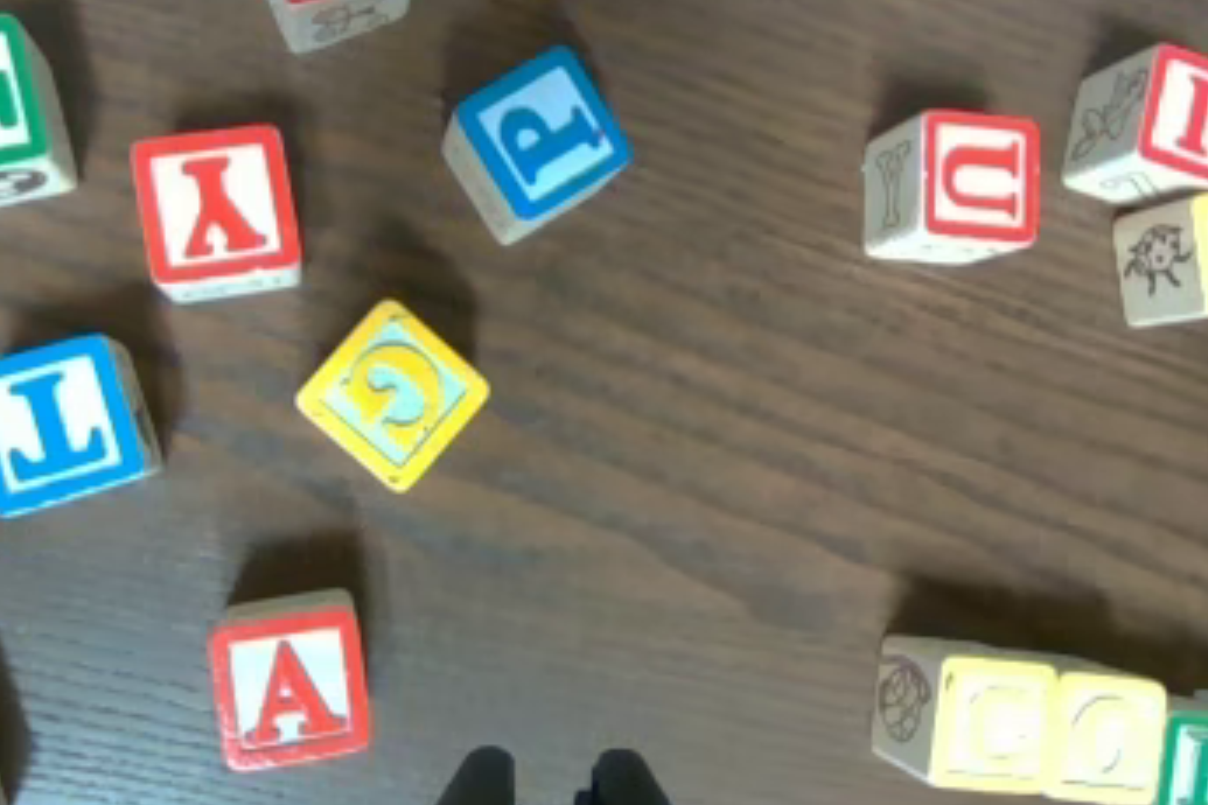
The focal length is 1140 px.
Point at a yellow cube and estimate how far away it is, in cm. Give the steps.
Position in the image: (390, 397)
Edges: (337, 347), (448, 443)
Apparent span = √((448 − 337)² + (443 − 347)²) = 147 px
Actual span ≈ 3.0 cm
Depth = focal length × actual span / apparent span = 1140 × 3.0 / 147 = 23.3 cm
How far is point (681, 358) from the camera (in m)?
0.282
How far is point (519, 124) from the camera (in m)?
0.244
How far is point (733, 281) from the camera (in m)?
0.285
